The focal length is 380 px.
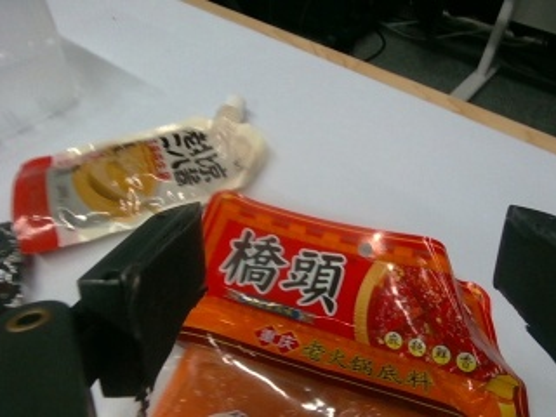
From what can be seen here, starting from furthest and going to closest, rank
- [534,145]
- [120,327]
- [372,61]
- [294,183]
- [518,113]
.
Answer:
[372,61] → [518,113] → [534,145] → [294,183] → [120,327]

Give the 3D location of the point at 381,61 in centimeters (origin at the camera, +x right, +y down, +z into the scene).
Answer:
(44.4, -62.8, 157.7)

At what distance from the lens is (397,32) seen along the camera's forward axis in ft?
5.736

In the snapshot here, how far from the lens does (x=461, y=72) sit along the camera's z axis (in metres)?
1.514

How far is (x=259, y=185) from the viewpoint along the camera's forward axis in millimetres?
271

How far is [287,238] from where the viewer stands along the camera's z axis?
8.48 inches

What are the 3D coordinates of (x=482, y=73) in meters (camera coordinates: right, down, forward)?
(0.818, -0.540, 1.437)

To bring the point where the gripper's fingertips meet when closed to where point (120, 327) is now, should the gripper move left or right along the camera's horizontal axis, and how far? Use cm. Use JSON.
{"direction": "left", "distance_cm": 4.6}

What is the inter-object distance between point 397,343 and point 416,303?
0.073ft

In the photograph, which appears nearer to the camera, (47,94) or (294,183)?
(294,183)

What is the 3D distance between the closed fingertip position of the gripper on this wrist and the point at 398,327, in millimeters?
96

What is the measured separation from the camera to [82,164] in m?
0.262

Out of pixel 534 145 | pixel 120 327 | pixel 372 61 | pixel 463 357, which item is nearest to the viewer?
pixel 120 327

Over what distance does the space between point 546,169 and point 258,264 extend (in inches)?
9.24

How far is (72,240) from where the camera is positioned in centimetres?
23.1

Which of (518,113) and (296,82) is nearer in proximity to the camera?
(296,82)

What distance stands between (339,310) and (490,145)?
0.203 meters

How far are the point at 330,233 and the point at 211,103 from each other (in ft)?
0.611

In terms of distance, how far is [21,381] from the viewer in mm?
50

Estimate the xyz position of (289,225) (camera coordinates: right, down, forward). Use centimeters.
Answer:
(0.7, 1.0, 21.9)

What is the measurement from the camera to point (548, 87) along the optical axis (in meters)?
1.445

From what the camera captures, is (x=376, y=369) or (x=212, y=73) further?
(x=212, y=73)

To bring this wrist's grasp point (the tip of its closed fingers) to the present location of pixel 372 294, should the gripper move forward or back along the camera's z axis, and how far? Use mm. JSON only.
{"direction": "forward", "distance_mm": 81}

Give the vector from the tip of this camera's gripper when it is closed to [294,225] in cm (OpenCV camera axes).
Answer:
(-0.9, 0.3, 10.8)

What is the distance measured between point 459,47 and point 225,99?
169.1 centimetres

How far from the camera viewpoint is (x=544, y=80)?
1.475 m

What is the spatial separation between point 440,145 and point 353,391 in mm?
210
